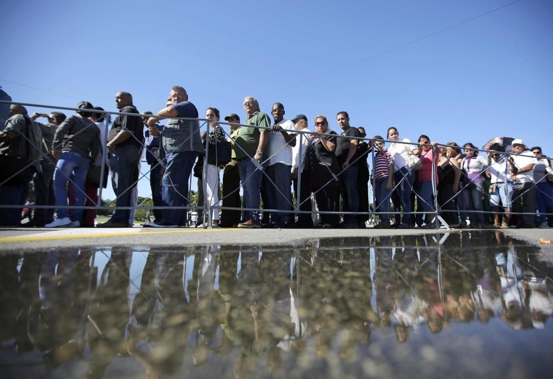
Question: Can you tell if the man leaning on fence at 177,155 is more than 10 m away from the camera?
Answer: no

Question: For this image, is the camera closer to point 475,203 or not, when compared with the fence vertical post at 205,184?
Answer: no

Question: distance from camera to point 113,124 (m)? Answer in a sentence.
Answer: The image puts point 113,124 at a depth of 4.91 m.

Question: Which is the closer of the two, point 316,174 or point 453,191? Answer in a sentence.
Answer: Out of point 316,174 and point 453,191, closest to the camera is point 316,174.

Question: Tell me how far it is between the fence vertical post at 205,184 and the man leaning on fence at 177,155. (in m) Reply in plain English.
Answer: Straight-line distance, the fence vertical post at 205,184 to the man leaning on fence at 177,155: 0.51 m.

Question: I'm wondering how far point 316,174 is from point 475,203. (in m) Answer in a sentence.
Answer: The Euclidean distance from point 475,203 to point 316,174 measures 3.30 m.

